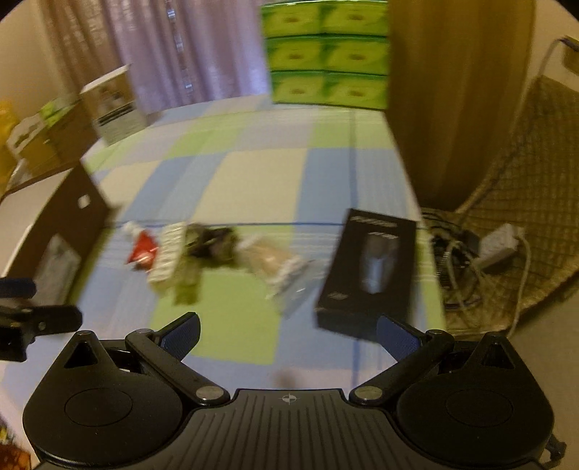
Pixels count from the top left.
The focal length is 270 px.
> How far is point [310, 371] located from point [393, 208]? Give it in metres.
0.236 m
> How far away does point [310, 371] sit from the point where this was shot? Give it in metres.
0.232 m
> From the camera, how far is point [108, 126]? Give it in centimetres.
54.4 cm
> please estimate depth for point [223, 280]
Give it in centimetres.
30.3 cm
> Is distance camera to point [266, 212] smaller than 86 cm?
yes
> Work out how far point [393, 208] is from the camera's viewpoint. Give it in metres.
0.346 m
